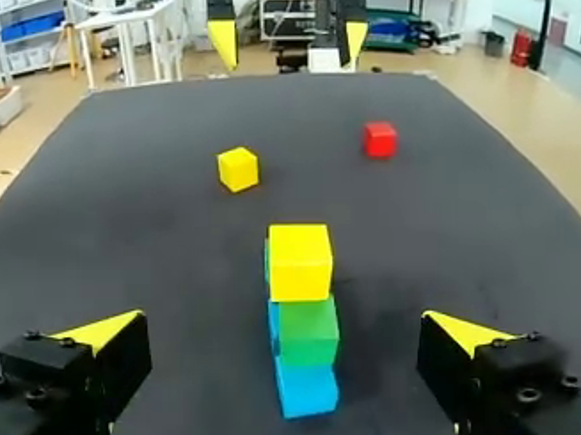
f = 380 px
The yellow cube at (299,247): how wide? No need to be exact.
3cm
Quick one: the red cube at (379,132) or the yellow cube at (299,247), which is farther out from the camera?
The red cube
